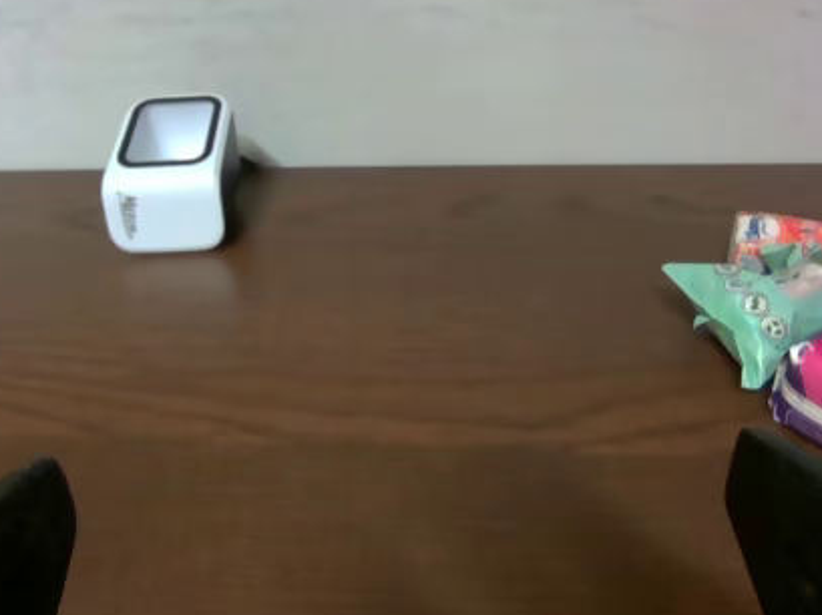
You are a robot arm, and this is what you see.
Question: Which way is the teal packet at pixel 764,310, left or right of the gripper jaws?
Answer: For alignment with the teal packet at pixel 764,310, the direction of travel is right.

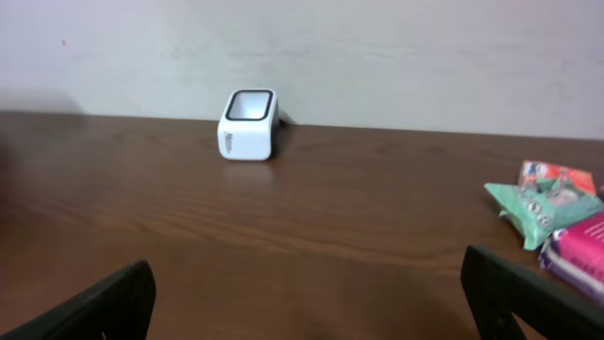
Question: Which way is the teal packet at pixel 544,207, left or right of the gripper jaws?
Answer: For alignment with the teal packet at pixel 544,207, the direction of travel is right.

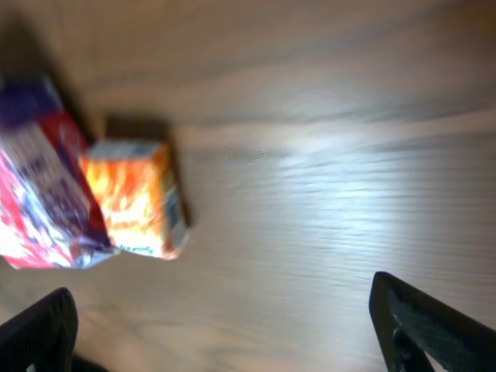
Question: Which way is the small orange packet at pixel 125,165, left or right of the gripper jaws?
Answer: For alignment with the small orange packet at pixel 125,165, the direction of travel is left.

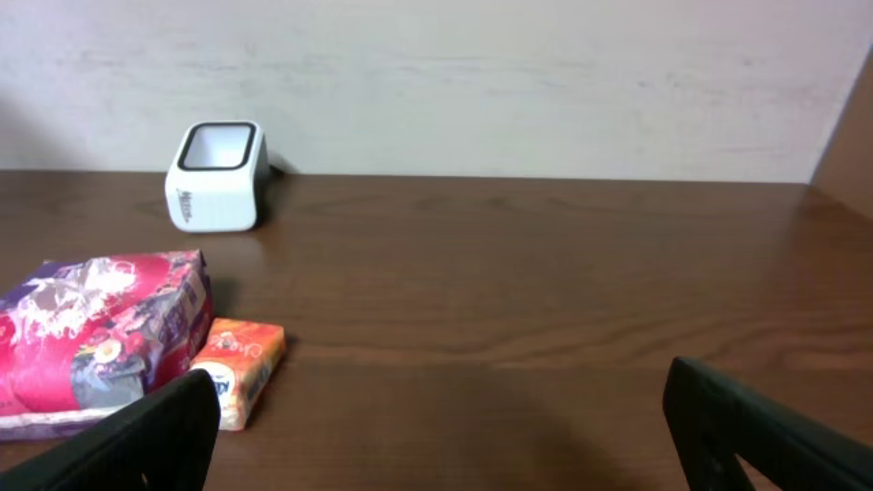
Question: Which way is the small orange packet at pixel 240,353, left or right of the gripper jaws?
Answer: For alignment with the small orange packet at pixel 240,353, the direction of travel is left.

